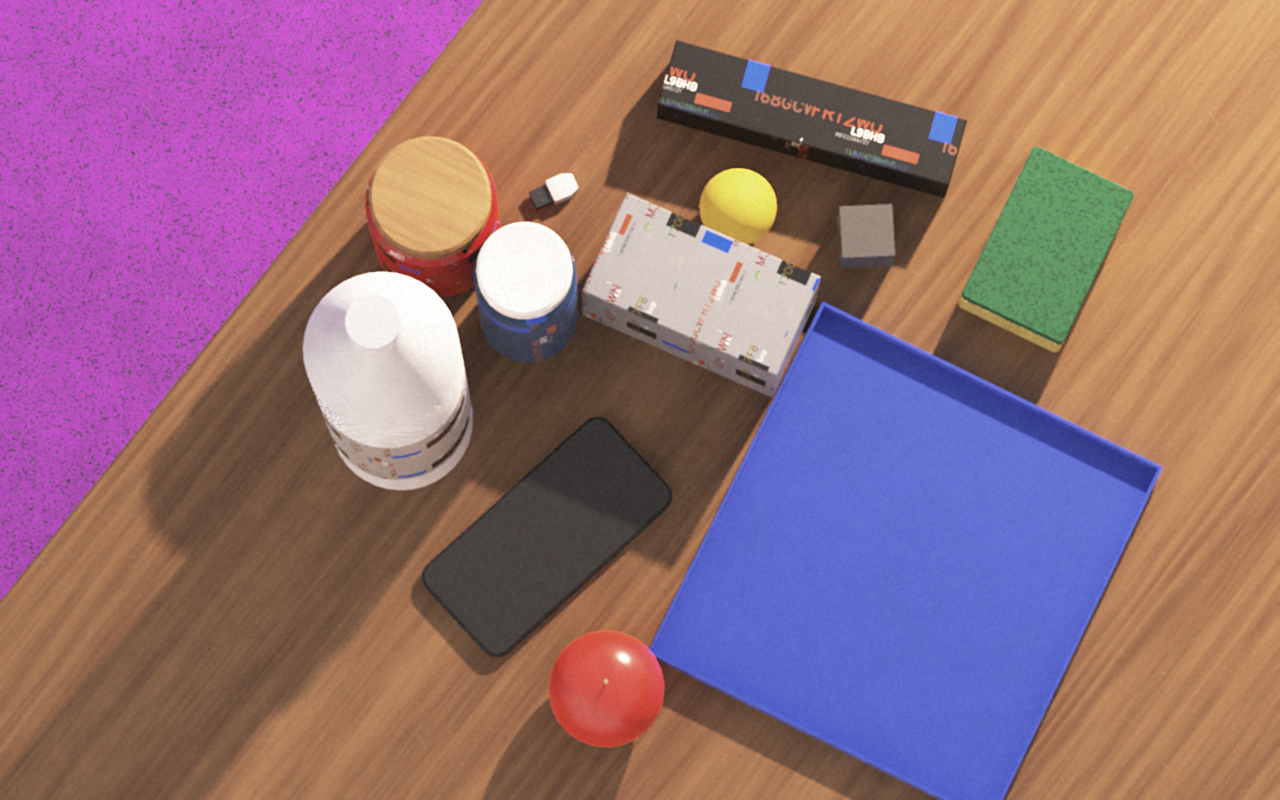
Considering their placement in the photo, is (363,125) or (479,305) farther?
(363,125)

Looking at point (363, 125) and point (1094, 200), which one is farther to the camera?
point (363, 125)

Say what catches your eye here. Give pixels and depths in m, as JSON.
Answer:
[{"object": "ball", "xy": [738, 205], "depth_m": 2.602}, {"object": "plug", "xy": [554, 191], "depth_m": 2.641}]

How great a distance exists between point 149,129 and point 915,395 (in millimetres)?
935

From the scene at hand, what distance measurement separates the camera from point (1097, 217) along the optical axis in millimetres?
2617

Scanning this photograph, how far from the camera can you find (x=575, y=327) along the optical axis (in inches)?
103.31

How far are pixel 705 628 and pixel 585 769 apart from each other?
0.371ft

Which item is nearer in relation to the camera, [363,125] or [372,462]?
[372,462]

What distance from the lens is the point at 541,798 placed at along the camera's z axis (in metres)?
2.584

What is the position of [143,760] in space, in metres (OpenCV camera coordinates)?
(-0.303, 0.220, 2.587)

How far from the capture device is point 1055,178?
262.1 centimetres

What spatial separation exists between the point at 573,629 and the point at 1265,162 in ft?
1.717

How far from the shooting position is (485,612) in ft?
8.516

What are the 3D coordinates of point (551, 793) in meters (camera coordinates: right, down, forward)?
(-0.054, 0.240, 2.584)

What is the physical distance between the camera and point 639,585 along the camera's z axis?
260.7 cm

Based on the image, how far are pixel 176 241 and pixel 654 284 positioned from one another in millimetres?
853

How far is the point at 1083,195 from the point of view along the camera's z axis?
103.11 inches

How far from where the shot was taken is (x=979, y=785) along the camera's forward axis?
258.3 cm
